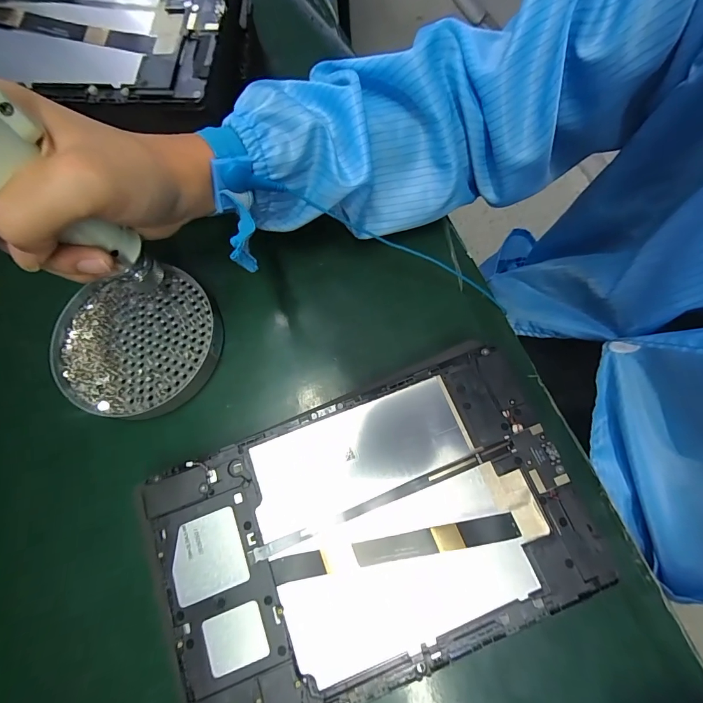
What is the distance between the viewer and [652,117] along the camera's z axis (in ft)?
0.749

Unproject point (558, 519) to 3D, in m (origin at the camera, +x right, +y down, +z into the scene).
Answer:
(0.121, 0.099, 0.218)

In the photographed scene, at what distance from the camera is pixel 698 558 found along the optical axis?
33.6 centimetres

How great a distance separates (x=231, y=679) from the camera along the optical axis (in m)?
0.199

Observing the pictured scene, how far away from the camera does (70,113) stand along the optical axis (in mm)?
179

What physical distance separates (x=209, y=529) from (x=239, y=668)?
72 millimetres

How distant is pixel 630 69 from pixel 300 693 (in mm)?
377

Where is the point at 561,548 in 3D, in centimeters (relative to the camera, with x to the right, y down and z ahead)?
(11.9, 11.2, 21.2)

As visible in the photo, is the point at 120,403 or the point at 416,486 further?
the point at 120,403

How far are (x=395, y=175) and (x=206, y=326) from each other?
0.176m

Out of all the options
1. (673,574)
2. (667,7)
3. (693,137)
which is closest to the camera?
(667,7)

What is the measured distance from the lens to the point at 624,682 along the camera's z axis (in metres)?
0.219

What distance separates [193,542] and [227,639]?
2.11 inches

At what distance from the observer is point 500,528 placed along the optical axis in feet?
0.715

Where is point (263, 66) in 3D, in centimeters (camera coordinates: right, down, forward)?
(-8.5, -27.8, 36.3)

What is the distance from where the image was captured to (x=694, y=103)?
0.687 ft

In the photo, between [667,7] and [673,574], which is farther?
[673,574]

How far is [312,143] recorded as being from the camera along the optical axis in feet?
0.751

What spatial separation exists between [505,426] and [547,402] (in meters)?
0.055

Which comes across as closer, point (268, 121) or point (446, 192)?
point (268, 121)

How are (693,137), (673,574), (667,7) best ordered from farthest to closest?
(673,574)
(693,137)
(667,7)

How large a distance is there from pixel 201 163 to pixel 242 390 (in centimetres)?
14.8

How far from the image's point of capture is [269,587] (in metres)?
0.211
